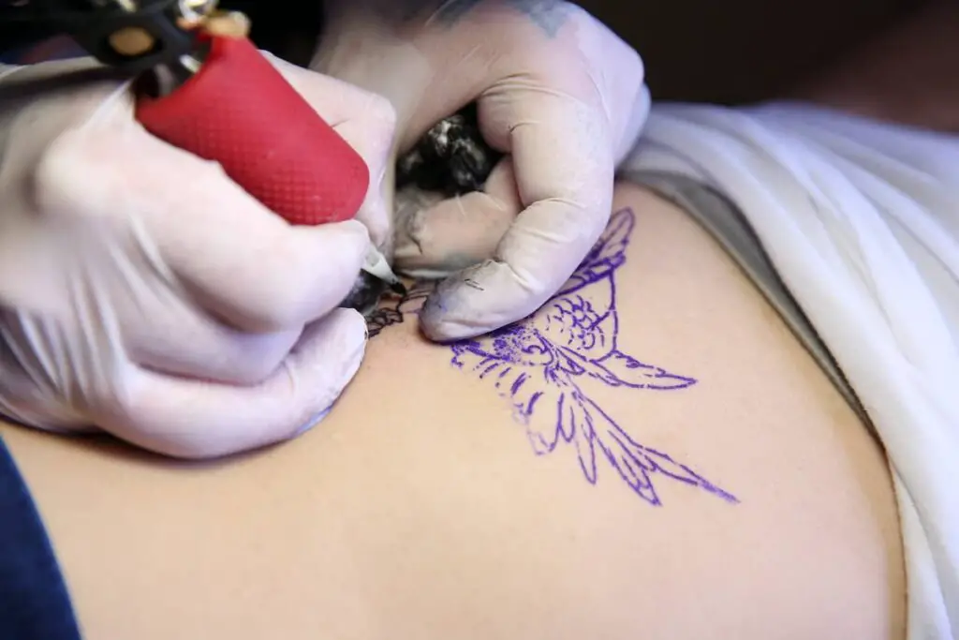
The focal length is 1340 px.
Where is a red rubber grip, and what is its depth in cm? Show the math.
Position in the image: (261, 136)
Endpoints: (184, 82), (361, 203)
Size in pixels = √((361 − 184)² + (203 − 82)²) = 214 px
Real size ≈ 5.0 cm
Depth = focal length × real size ÷ size in pixels = 1340 × 5.0 ÷ 214 = 31.3 cm
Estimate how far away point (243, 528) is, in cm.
32.6
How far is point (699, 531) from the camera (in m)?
0.338
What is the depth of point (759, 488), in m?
0.346
